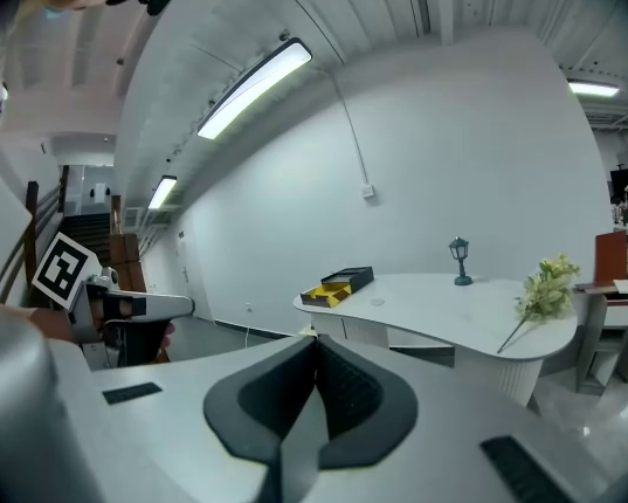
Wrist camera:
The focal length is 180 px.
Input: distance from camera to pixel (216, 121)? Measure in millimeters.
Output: Around 1231 millimeters.
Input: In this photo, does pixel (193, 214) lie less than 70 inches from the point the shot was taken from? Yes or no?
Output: No
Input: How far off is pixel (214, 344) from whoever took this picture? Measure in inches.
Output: 84.6 inches, roughly.
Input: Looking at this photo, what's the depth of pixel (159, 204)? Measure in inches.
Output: That's 100.0 inches.
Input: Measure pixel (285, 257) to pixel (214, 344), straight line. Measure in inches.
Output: roughly 67.3 inches
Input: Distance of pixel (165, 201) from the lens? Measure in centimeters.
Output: The depth is 312.2 centimeters.
